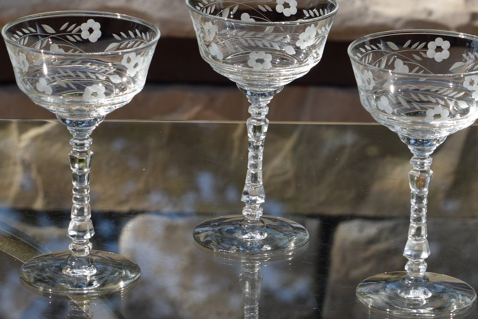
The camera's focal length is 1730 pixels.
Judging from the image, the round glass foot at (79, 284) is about 64 millimetres long.
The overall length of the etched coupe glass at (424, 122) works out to 150 millimetres.
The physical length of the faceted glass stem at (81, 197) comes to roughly 83 millimetres.
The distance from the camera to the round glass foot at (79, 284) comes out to 926 millimetres.
